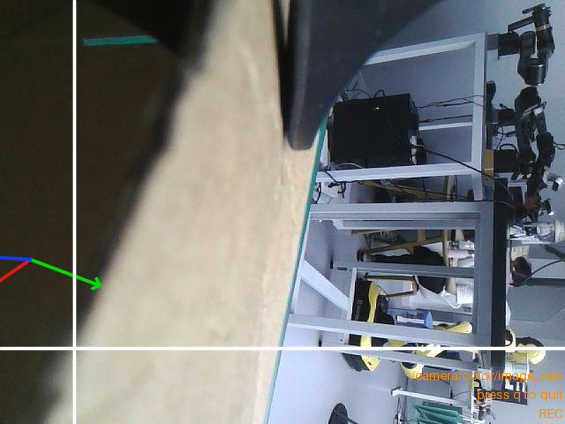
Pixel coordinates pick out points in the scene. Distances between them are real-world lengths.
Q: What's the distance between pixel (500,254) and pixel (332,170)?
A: 0.92 metres
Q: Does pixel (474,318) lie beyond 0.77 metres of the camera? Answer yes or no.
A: Yes
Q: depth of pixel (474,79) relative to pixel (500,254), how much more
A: Close to 0.28 metres.
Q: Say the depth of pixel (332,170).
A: Estimated at 2.30 metres.
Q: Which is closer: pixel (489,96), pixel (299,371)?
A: Should be pixel (489,96).
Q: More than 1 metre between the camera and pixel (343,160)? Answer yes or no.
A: Yes
